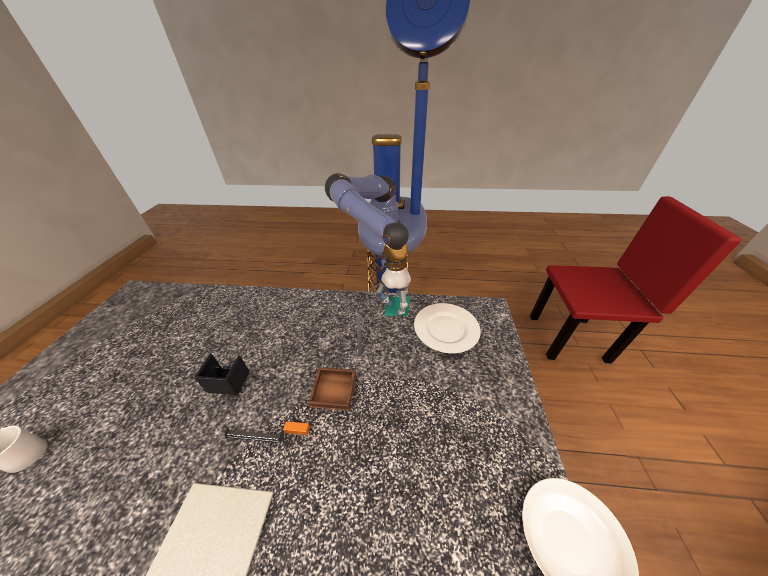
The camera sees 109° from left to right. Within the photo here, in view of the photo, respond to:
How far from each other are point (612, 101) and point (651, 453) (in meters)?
3.849

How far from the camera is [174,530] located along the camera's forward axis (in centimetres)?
65.3

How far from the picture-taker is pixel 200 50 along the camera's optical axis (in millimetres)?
3338

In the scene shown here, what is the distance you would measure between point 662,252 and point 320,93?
3831mm

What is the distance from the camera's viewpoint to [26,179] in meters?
2.103

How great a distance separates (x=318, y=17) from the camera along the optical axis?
3050 millimetres

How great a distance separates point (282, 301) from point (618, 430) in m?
1.912

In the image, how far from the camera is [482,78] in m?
3.265

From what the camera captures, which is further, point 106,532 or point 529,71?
point 529,71

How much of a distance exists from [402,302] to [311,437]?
0.480 m

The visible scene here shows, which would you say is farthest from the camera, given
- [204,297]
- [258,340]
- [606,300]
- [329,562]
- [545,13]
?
[545,13]

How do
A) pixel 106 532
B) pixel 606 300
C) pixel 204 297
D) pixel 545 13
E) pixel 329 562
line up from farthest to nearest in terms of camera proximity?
pixel 545 13 > pixel 606 300 > pixel 204 297 > pixel 106 532 > pixel 329 562

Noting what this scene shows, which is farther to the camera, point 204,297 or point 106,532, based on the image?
point 204,297

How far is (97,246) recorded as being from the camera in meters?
2.603

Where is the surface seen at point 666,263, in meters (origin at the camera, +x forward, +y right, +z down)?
(1.459, 1.496, -0.130)

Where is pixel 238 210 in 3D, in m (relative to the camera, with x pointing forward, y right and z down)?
(3.707, -1.957, -1.042)

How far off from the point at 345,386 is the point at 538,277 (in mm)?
2259

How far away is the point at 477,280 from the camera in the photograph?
8.218ft

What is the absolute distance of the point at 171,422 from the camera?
0.853m

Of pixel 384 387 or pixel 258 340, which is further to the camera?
pixel 258 340

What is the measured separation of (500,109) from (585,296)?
9.617 ft

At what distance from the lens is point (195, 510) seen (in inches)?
26.82

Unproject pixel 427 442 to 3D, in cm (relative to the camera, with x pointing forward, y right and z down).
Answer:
(79.5, 12.6, 44.6)
